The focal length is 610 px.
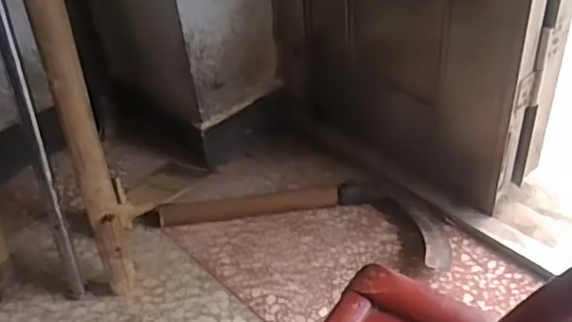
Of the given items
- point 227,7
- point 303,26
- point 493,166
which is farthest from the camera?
point 303,26

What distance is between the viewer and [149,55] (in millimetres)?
1202

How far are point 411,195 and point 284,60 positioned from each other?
1.288 feet

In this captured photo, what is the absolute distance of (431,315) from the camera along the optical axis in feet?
1.977

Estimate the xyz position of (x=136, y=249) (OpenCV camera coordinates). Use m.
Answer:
(-0.255, 0.152, 1.044)

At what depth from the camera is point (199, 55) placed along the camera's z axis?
41.53 inches

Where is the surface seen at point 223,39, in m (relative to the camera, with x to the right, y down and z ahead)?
(-0.110, -0.215, 1.079)

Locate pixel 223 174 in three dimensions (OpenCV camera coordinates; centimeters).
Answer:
(-11.9, 2.6, 117.4)

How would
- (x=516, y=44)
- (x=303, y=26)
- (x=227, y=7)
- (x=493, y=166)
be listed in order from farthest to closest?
1. (x=303, y=26)
2. (x=227, y=7)
3. (x=493, y=166)
4. (x=516, y=44)

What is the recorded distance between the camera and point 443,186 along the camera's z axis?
43.16 inches

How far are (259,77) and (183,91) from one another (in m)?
0.151

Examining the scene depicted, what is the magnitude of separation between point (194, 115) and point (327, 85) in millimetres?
279

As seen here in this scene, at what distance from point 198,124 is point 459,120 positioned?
1.520 feet

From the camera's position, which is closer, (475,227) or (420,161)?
(475,227)

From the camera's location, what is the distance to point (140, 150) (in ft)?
4.024

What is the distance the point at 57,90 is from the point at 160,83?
371 mm

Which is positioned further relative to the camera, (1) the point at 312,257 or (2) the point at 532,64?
(1) the point at 312,257

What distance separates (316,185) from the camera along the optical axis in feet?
3.689

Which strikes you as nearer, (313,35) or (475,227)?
(475,227)

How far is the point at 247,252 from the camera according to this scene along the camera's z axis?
3.296 ft

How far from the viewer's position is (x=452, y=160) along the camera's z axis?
41.84 inches

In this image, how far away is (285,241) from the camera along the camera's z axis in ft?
3.316

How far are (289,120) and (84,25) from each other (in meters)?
0.453
